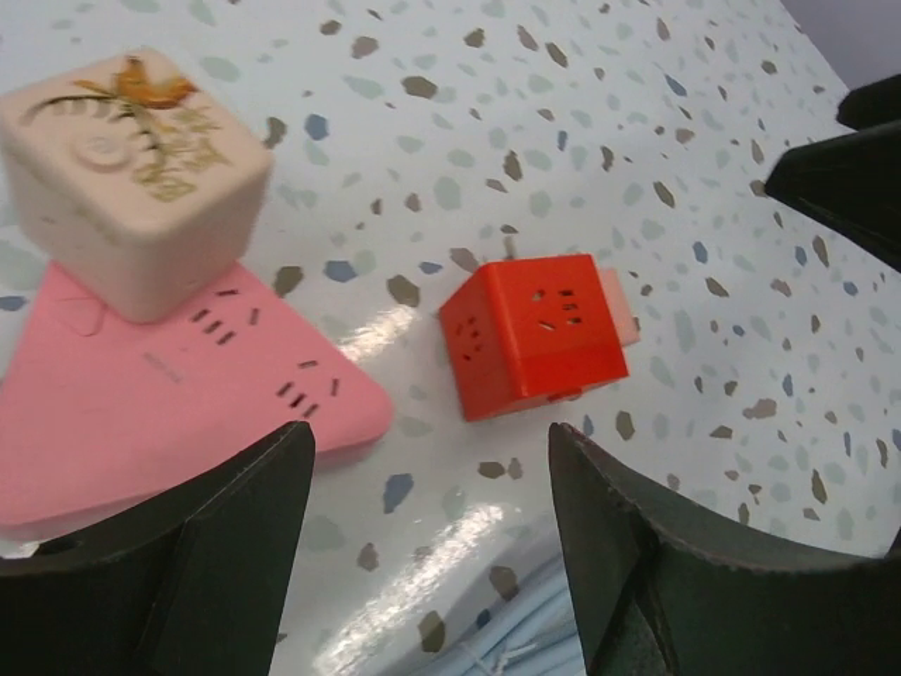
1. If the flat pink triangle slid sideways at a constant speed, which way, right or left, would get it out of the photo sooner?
left
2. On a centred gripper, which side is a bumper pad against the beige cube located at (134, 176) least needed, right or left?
right
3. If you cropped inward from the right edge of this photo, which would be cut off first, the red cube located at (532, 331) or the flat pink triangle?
the red cube
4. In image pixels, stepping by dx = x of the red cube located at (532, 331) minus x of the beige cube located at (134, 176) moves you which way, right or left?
right
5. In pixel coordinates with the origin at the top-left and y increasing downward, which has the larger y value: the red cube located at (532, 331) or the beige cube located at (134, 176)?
the red cube
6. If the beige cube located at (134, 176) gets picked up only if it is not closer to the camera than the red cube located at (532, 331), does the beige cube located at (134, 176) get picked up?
no
